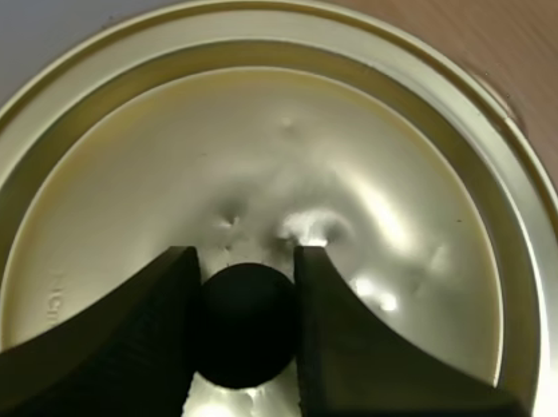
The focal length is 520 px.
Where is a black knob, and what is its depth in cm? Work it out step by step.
Location: (245, 333)
Edge pixels: (240, 388), (253, 263)
Size in the image = √((253 - 240)² + (388 - 263)²) = 126 px
Physical size ≈ 2.7 cm
Depth = focal length · physical size / size in the image = 520 · 2.7 / 126 = 11.1 cm
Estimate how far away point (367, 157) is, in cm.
14.8
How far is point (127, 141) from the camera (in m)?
0.147
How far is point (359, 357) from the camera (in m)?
0.069
